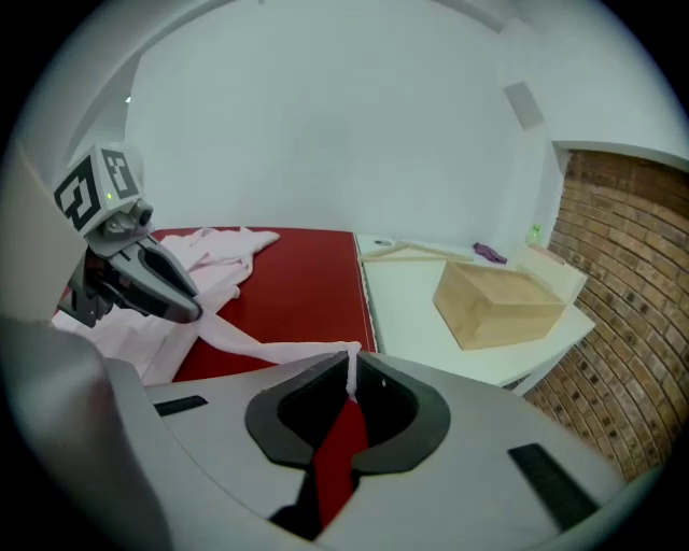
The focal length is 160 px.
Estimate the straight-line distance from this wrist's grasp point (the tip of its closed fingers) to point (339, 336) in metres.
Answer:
0.102

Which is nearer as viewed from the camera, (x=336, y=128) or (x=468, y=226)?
(x=336, y=128)

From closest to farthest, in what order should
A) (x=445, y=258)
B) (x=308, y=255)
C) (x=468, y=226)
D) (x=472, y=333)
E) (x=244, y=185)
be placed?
(x=472, y=333) → (x=308, y=255) → (x=445, y=258) → (x=244, y=185) → (x=468, y=226)

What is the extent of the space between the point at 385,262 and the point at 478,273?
0.231 metres

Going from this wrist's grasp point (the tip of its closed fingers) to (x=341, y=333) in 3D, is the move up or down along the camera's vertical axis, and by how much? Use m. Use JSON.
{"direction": "down", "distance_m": 0.026}

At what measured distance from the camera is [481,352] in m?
0.181

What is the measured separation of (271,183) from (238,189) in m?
0.164

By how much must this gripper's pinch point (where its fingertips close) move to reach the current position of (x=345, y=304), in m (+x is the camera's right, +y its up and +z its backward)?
(-0.004, 0.003, -0.156)

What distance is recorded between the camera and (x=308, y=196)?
0.613 meters

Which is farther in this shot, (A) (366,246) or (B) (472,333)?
(A) (366,246)

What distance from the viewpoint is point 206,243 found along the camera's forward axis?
444 millimetres

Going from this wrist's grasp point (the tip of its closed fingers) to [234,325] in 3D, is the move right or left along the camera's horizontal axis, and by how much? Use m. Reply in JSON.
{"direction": "left", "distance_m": 0.154}

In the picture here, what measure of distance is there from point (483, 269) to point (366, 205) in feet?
1.676

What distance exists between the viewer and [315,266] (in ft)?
1.208

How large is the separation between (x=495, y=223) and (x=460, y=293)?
0.794 meters

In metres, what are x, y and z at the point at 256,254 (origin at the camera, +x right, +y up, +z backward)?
(-0.253, 0.051, -0.399)

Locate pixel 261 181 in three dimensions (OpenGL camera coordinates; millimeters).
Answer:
(-376, 384, -573)

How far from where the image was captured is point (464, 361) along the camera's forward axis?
0.174 m

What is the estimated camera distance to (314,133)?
50.2 cm

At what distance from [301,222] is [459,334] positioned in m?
0.662

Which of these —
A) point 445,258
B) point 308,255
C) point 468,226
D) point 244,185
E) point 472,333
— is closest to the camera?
point 472,333

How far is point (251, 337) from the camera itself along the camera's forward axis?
0.591 ft

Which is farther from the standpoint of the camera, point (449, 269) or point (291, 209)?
point (291, 209)

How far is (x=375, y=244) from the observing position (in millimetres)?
552

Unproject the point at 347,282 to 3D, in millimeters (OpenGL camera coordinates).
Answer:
(-9, -18, -321)

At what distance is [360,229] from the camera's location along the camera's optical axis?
0.680 meters

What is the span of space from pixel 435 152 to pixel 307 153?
1.686 ft
